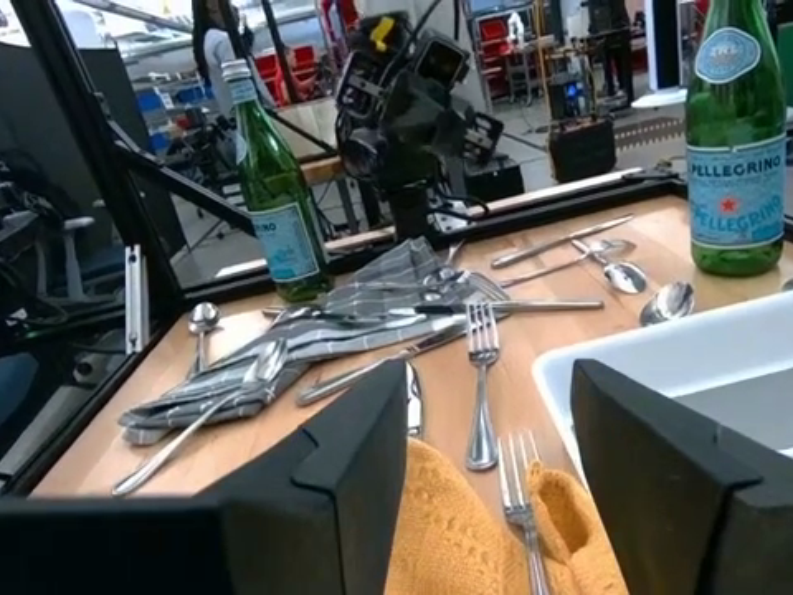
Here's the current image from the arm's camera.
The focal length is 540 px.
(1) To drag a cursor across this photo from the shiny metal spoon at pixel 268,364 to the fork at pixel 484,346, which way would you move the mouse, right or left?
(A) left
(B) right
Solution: (B) right
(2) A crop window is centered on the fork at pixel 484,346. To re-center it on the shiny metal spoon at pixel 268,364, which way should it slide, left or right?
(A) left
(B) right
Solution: (A) left
